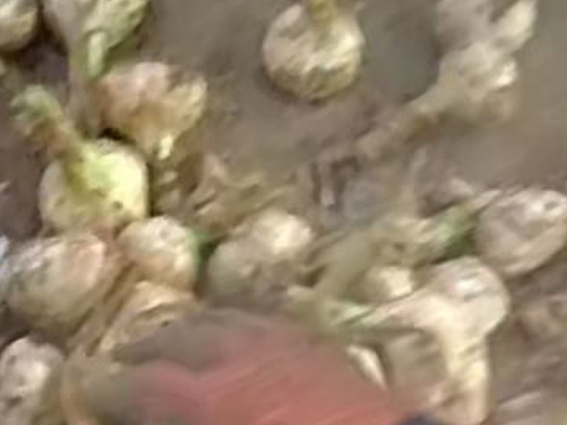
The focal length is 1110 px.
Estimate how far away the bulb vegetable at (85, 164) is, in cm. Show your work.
Edge pixels: (55, 94), (55, 231)
Physical size ≈ 7.1 cm
Size in the image = 231 - 94 = 137 px
Distance from the camera = focal length * physical size / size in the image = 1110 * 7.1 / 137 = 57.5 cm
